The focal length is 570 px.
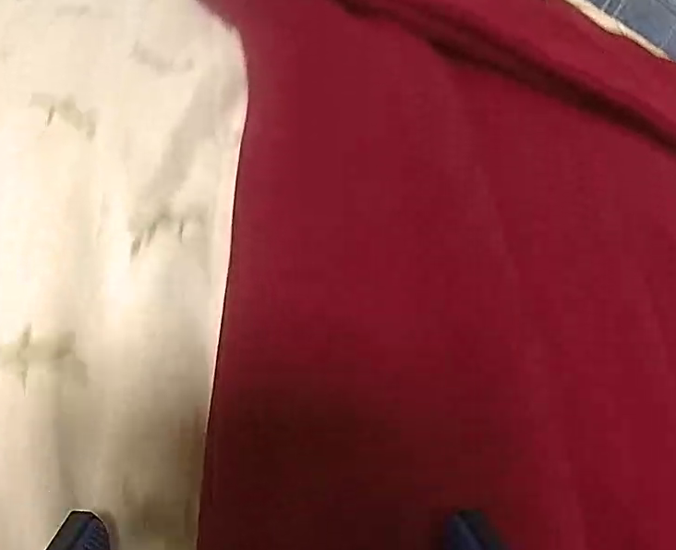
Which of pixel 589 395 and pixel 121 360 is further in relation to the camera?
pixel 589 395

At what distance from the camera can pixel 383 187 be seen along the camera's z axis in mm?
174

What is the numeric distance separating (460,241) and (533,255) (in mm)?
36

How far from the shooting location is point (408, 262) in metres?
0.16

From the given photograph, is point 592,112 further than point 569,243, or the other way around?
point 592,112

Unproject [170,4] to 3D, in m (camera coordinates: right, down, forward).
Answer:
(-0.075, -0.133, 0.243)

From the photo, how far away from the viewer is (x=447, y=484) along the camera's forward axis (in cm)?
12.1

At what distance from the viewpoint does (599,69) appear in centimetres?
29.1

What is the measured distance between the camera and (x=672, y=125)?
29.3 centimetres

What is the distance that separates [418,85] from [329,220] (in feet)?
0.29

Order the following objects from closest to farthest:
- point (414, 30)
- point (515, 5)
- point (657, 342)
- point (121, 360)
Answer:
point (121, 360), point (657, 342), point (414, 30), point (515, 5)

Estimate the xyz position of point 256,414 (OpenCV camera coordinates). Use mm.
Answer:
(-18, 30, 121)

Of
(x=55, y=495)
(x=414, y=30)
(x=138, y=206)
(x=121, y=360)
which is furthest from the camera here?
(x=414, y=30)

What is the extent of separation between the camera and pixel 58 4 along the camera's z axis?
22.5 cm

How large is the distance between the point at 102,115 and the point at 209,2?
0.354ft

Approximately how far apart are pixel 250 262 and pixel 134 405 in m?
0.05

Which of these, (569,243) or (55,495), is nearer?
(55,495)

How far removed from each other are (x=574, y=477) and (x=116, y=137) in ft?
0.54

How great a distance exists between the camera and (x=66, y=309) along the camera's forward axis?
0.13 m

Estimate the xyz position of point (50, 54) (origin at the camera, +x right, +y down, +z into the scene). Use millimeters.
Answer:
(-107, -90, 190)

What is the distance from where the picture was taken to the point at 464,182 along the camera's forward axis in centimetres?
18.7

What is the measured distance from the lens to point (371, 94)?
203mm

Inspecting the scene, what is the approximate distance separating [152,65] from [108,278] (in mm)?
103
